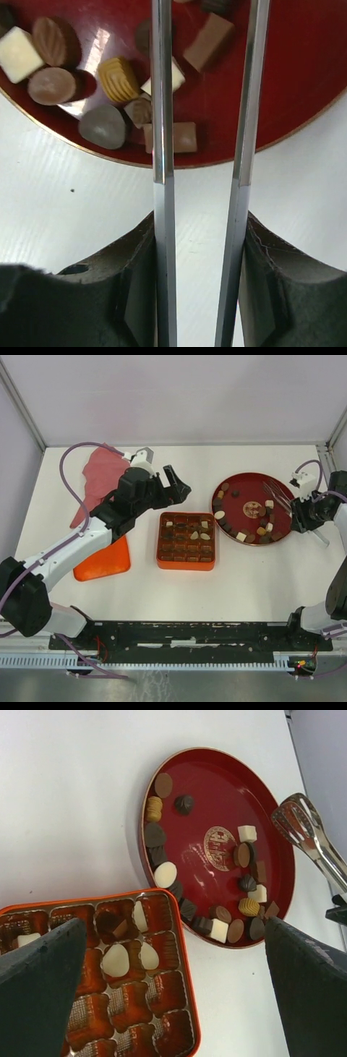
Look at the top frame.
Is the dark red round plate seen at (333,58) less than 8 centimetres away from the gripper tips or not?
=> no
